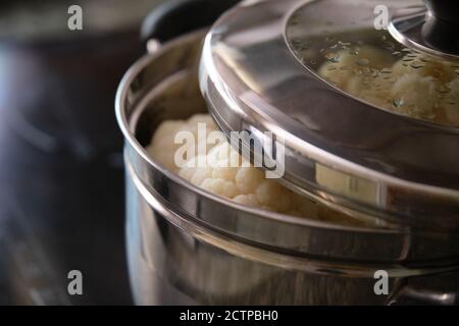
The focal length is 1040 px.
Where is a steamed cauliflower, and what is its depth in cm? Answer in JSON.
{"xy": [228, 175], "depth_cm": 54.7}
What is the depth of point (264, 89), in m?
0.51
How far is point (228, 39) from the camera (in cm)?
55.6
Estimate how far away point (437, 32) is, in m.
0.52
